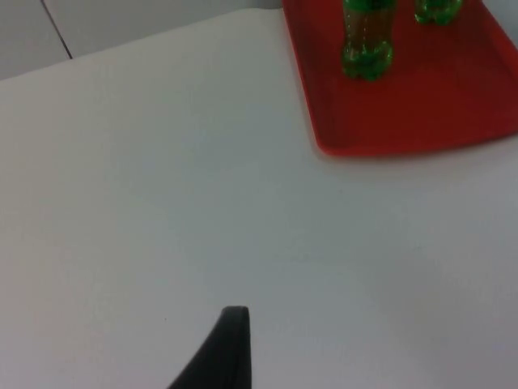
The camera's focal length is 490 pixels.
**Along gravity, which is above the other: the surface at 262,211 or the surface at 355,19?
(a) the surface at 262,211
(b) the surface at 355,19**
b

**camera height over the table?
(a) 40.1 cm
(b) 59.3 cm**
a

